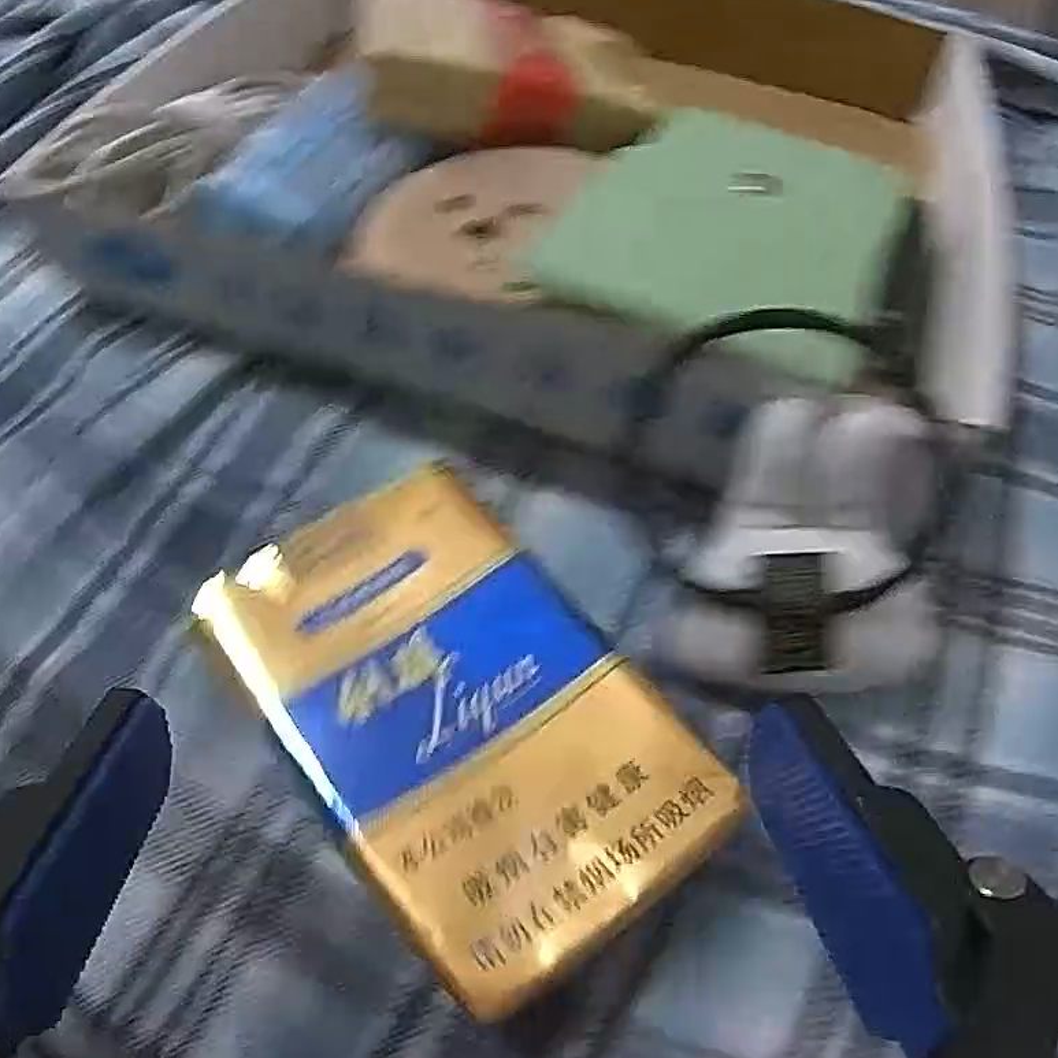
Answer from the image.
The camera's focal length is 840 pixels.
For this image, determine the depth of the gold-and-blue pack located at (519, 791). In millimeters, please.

Roughly 114 millimeters.

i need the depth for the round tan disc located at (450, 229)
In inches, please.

Roughly 7.9 inches.

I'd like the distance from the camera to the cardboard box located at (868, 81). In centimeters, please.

Roughly 24.2 centimeters.

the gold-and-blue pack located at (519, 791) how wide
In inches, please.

Roughly 1.9 inches.

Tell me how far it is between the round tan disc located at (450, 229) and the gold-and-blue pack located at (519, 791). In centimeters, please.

Roughly 13.7 centimeters.

